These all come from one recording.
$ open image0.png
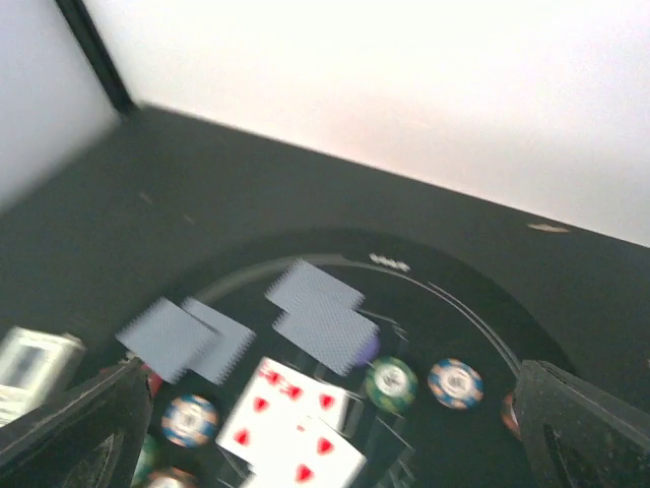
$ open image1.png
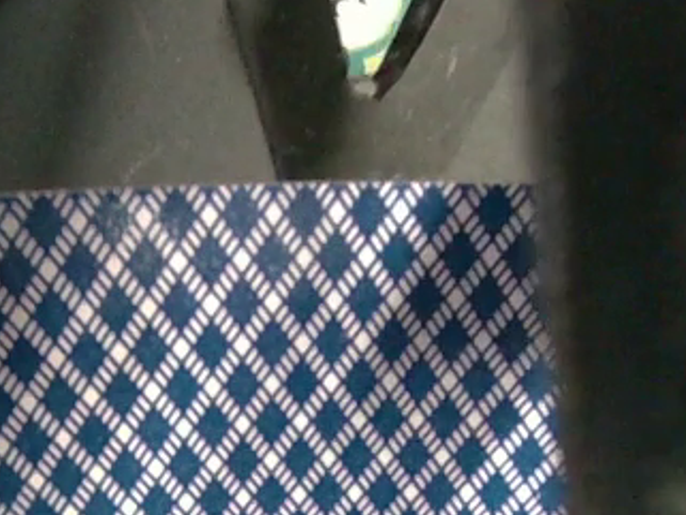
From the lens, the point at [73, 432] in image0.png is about 6.8 centimeters away.
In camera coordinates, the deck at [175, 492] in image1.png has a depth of 5.8 centimeters.
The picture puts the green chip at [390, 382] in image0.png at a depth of 34.0 centimeters.
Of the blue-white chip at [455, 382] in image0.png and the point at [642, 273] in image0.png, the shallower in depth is the blue-white chip at [455, 382] in image0.png.
